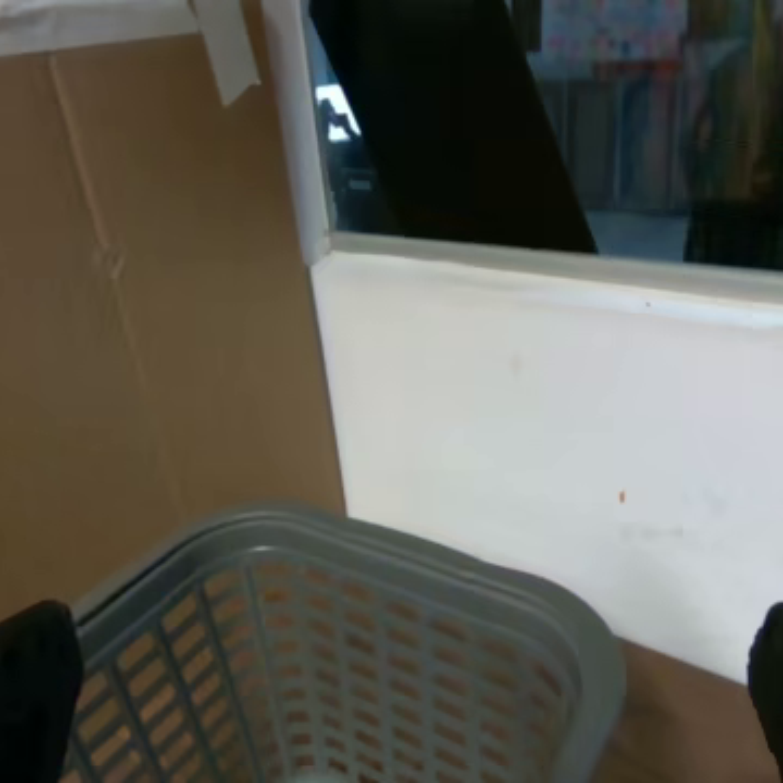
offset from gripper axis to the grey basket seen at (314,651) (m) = 0.07 left; 0.32 down
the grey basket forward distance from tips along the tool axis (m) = 0.31
